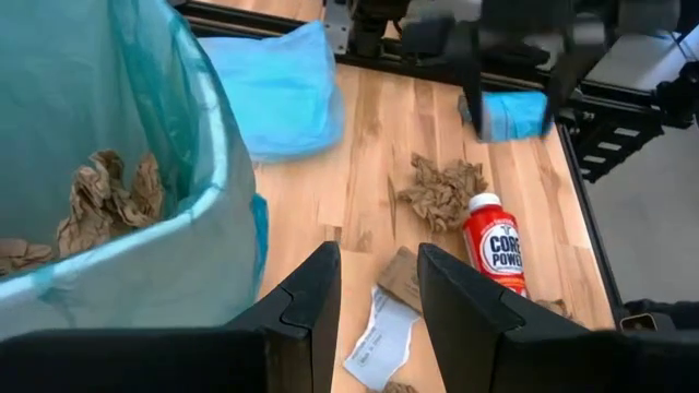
the point at 661,64 depth: 2529 mm
the point at 428,51/the point at 44,25 closer to camera: the point at 44,25
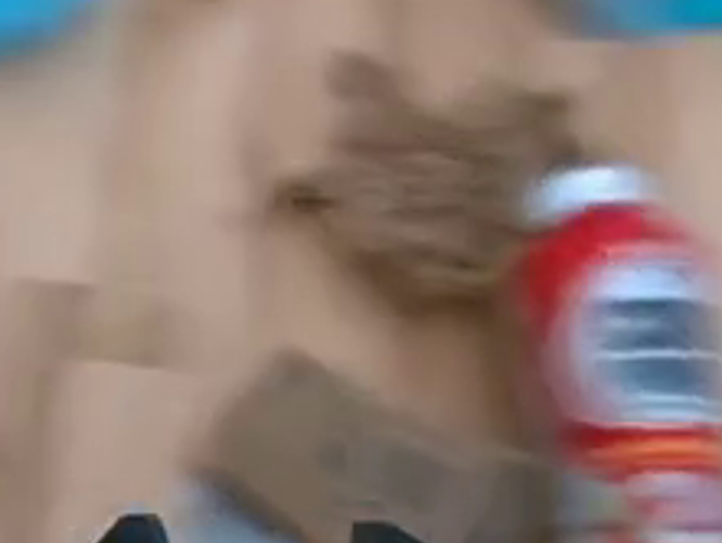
the point at 390,449 depth: 360 mm
the point at 566,367/the point at 521,220 closer to camera: the point at 566,367
